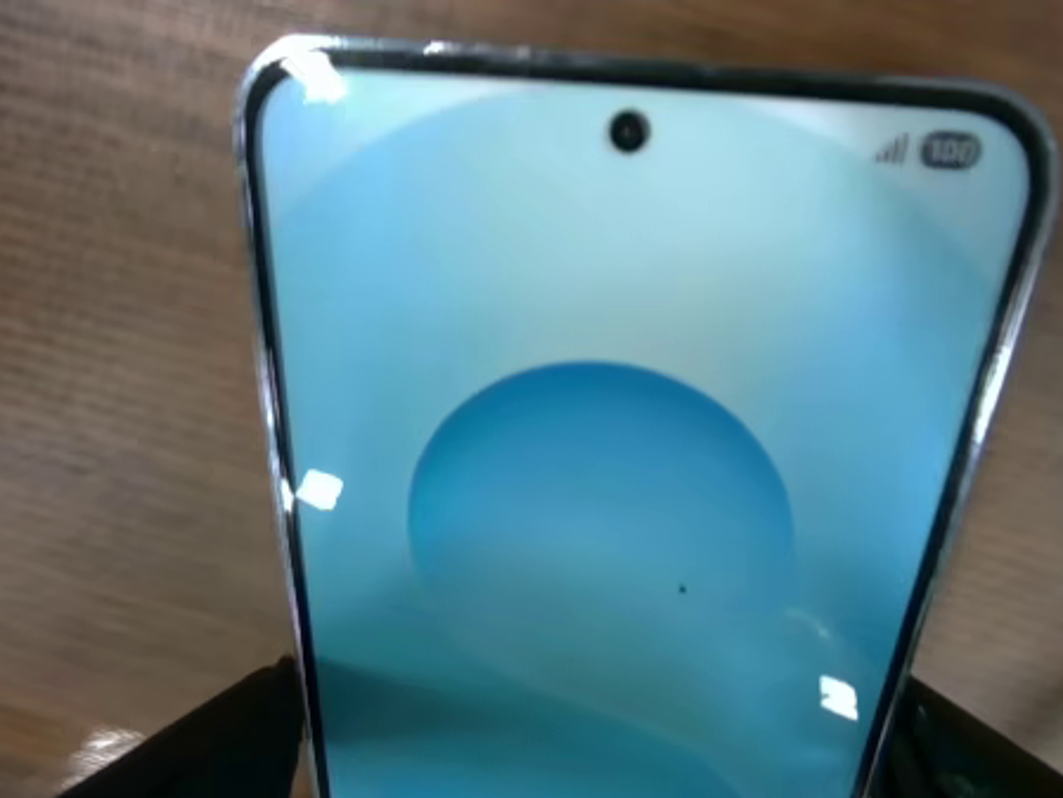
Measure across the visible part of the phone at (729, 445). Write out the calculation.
Real size ≈ 6.6 cm
Edges: (271, 445), (978, 445)
Apparent size = 978 - 271 = 707 px
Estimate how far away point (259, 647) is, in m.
0.102
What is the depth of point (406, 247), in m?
0.064
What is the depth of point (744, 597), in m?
0.075
